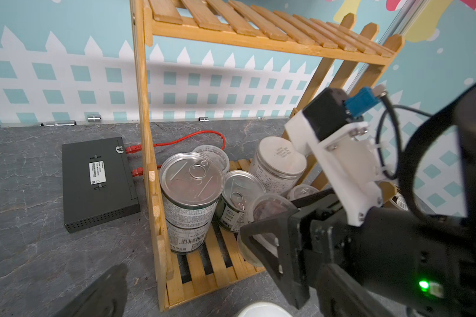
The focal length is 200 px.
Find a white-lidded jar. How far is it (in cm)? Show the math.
Pixel: (277, 164)
Edges: (258, 145), (295, 183)
Apparent size = √((295 - 258)² + (183 - 145)²) = 53 px
Actual size ≈ 8.0 cm
Depth = focal length × actual size / apparent size = 200 × 8.0 / 53 = 30.2 cm
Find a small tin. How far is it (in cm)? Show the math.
Pixel: (244, 187)
Edges: (218, 222), (252, 174)
Apparent size = √((252 - 218)² + (222 - 174)²) = 59 px
Actual size ≈ 9.1 cm
Depth = focal length × actual size / apparent size = 200 × 9.1 / 59 = 30.8 cm
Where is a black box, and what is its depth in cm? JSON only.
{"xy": [99, 192], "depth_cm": 31.3}
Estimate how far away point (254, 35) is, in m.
0.16
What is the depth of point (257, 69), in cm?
54.9
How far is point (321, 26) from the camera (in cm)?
25.5
